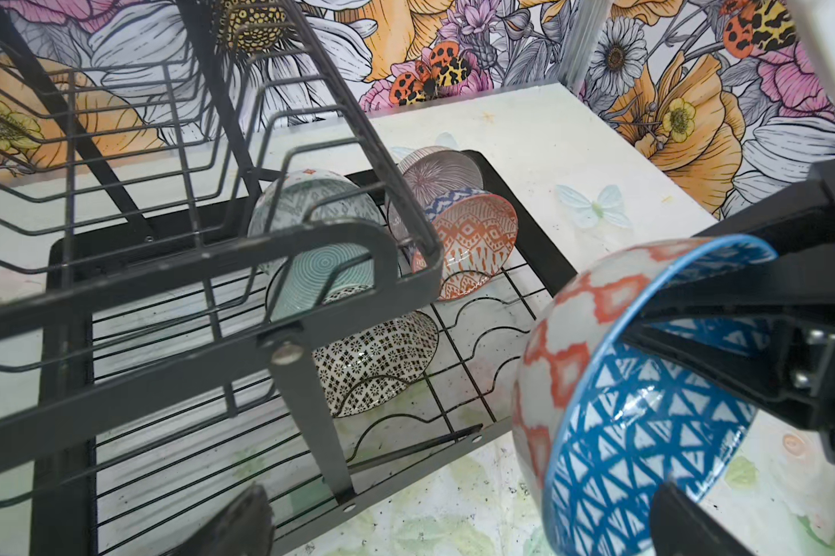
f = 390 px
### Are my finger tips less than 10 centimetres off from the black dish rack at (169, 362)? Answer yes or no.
Yes.

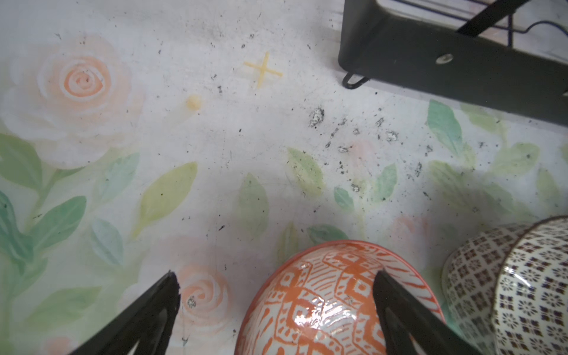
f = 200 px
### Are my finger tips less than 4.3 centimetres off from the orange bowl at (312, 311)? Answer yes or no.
No.

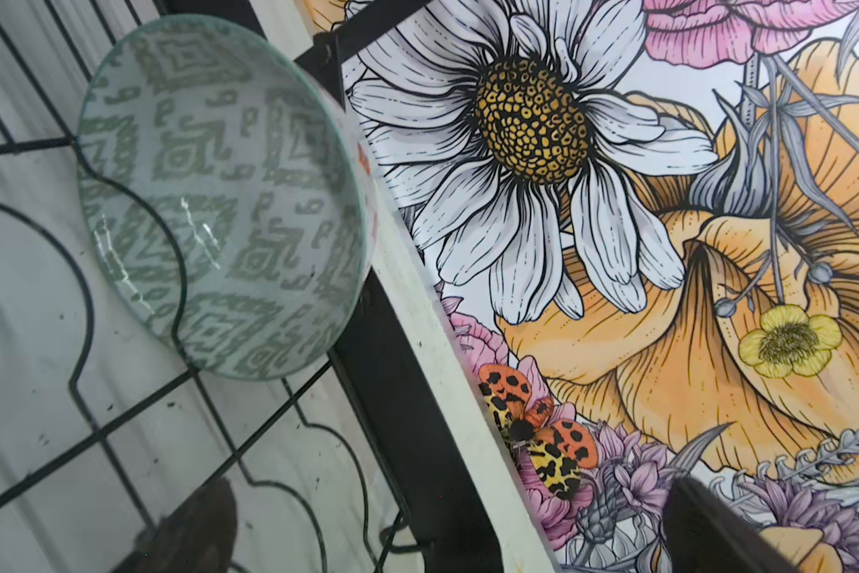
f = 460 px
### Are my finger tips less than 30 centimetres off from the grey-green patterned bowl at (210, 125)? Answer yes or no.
Yes.

